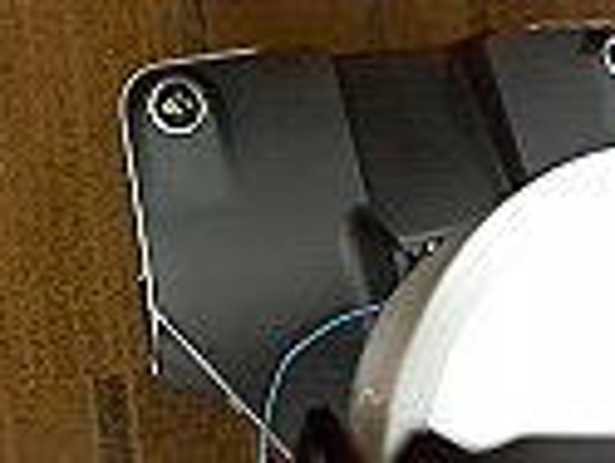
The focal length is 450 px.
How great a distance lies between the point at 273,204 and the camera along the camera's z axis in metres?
0.441

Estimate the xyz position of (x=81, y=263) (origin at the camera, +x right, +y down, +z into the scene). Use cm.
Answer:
(-34.4, 4.9, 65.5)

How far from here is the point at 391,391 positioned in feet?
0.543

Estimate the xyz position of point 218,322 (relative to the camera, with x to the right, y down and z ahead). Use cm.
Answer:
(-8.0, 8.2, 39.8)

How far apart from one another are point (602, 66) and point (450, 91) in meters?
0.189

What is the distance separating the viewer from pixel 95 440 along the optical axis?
64.6cm

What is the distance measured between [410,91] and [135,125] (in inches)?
12.86

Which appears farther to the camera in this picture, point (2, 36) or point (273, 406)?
point (2, 36)

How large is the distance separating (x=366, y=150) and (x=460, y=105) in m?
0.141

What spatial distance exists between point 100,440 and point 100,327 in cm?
16.9

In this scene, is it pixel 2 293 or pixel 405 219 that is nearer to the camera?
pixel 405 219

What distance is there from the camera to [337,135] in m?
0.473

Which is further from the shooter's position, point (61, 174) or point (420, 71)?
point (61, 174)

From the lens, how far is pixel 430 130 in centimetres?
54.1

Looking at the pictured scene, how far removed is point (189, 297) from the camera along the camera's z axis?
0.401m

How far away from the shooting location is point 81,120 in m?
0.667

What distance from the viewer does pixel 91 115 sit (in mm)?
672

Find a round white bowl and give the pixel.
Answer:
[553, 322]
